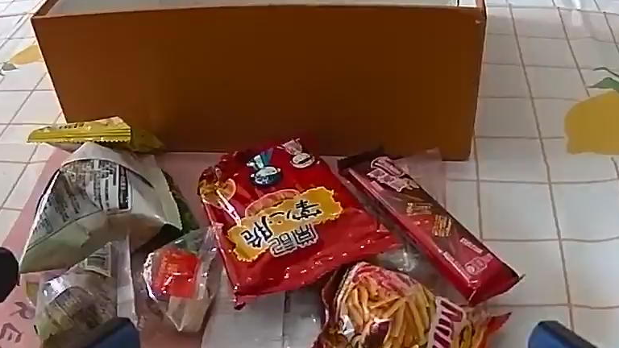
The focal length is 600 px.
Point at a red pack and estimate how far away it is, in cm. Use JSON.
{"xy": [284, 218], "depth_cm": 31.6}
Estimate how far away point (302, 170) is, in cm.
34.5
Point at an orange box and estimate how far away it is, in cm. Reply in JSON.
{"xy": [226, 26], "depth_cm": 34.9}
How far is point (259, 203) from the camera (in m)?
0.326
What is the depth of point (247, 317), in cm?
29.9
